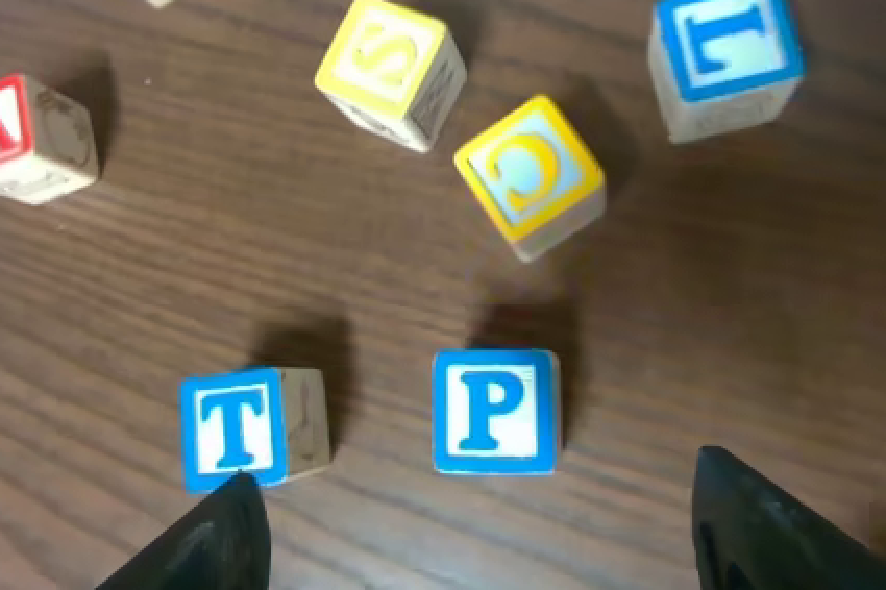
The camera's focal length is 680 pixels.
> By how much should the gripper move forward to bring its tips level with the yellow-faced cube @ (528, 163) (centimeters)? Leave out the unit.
9.9
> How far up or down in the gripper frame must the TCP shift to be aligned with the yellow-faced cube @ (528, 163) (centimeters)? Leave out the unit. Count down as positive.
-2.4
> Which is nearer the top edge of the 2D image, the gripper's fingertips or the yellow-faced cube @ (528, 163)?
the yellow-faced cube @ (528, 163)
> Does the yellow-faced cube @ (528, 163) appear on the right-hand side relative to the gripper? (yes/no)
yes
